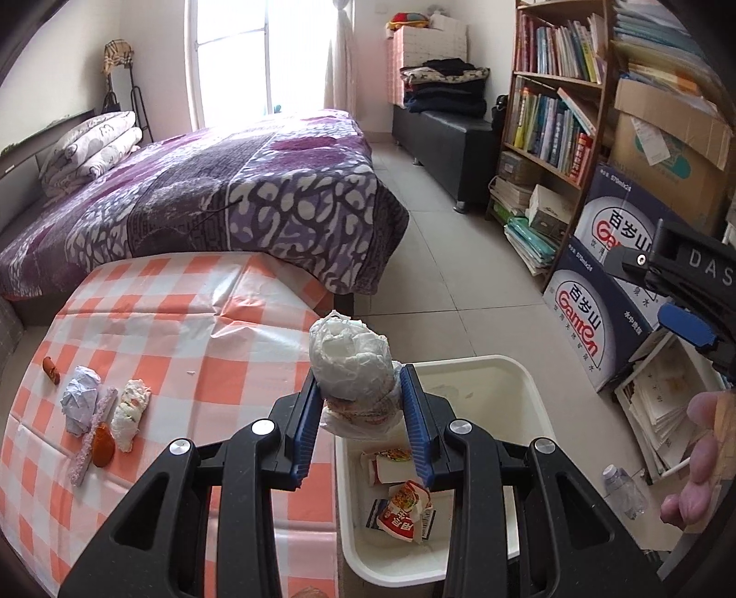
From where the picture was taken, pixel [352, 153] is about 59 cm away.
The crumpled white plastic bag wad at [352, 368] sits 10 cm from the camera.
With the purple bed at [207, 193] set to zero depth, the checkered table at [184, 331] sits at -14 cm.
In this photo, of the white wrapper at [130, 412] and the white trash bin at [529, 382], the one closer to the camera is the white wrapper.
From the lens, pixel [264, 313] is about 36 cm away.
